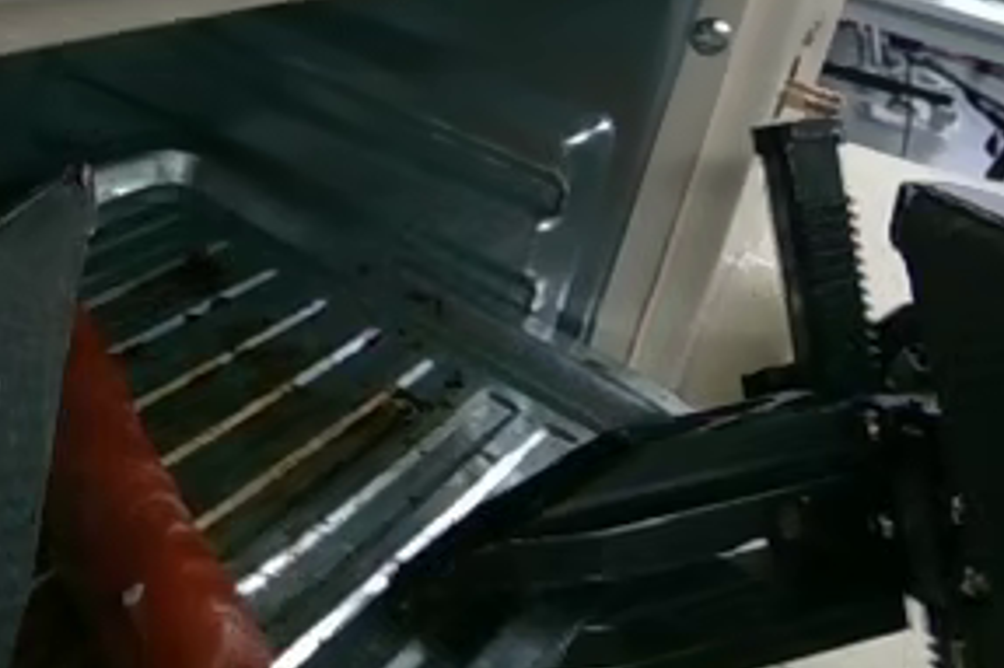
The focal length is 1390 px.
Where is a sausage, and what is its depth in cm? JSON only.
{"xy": [176, 634], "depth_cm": 19.3}
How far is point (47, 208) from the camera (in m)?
0.098
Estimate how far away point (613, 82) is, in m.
0.300
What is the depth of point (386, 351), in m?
0.318
